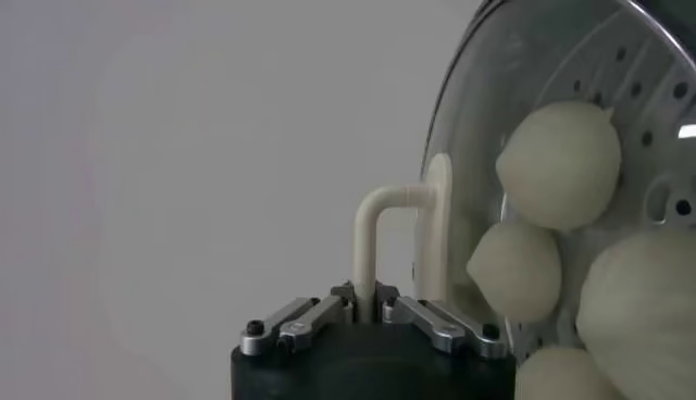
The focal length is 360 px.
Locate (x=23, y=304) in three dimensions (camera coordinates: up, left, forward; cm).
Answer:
(-14.2, 44.8, 48.6)

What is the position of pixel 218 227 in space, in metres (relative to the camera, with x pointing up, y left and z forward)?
(-0.036, 0.181, 0.490)

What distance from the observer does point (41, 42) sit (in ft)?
1.601

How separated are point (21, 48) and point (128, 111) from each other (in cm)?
17.0

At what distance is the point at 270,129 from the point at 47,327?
0.410 m

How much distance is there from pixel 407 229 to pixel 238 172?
0.813ft

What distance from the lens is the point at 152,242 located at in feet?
1.598

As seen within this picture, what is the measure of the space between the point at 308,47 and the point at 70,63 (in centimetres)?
33.0

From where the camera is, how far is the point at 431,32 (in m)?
0.487

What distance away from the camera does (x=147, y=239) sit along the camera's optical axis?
1.598 ft

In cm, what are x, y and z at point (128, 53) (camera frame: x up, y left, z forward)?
(20.3, 30.5, 48.8)

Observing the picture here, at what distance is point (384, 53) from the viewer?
48.9 centimetres

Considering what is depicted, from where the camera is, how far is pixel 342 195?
496mm

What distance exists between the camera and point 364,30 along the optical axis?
0.487 meters

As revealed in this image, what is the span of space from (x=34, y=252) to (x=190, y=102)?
11.75 inches

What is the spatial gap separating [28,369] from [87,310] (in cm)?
11.2

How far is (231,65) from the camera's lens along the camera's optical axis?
0.486m

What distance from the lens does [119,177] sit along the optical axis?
48.9 cm
